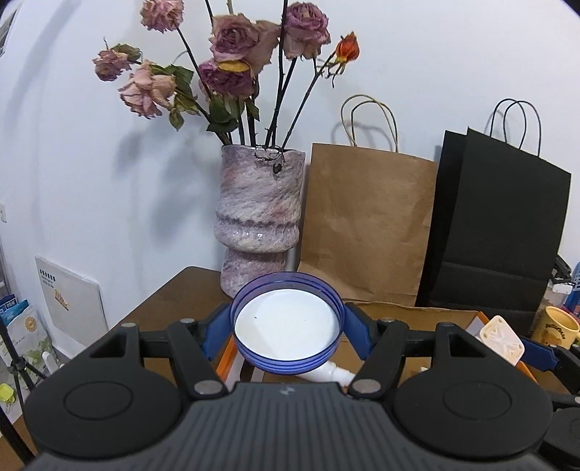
| larger camera distance pixel (395, 409) or pixel (470, 322) | pixel (470, 322) |
| lens-to-pixel (193, 29) distance (mm) | 402 |
| dist pixel (247, 377) to pixel (232, 177) (mm) | 252 |
| pixel (348, 275) z-depth (mm) | 426 |
| depth reading for pixel (247, 377) (mm) | 235 |
| d(pixel (395, 409), pixel (193, 29)) (mm) | 629 |
| depth at pixel (413, 257) (mm) | 395 |
